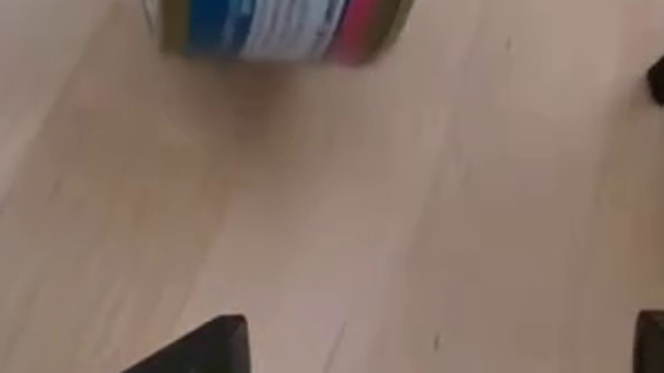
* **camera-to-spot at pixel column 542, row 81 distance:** 0.214 m.
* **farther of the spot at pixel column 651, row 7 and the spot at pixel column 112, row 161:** The spot at pixel column 651, row 7.
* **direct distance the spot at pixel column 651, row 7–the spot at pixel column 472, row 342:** 0.132 m.
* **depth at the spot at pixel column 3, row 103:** 0.175 m.
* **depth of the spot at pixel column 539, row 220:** 0.196 m.
